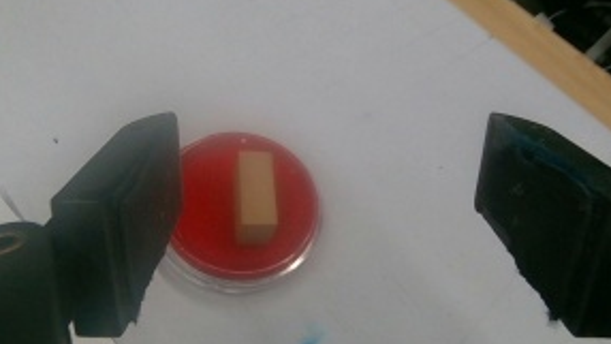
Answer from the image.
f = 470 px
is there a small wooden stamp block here Yes
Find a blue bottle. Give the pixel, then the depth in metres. Blue bottle not found
